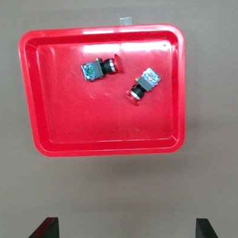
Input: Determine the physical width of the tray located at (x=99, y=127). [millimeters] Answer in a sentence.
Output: The physical width of the tray located at (x=99, y=127) comes out to 331 millimeters.
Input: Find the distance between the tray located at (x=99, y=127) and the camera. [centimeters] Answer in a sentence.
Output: From the viewpoint of this photo, the tray located at (x=99, y=127) is 52.7 centimeters away.
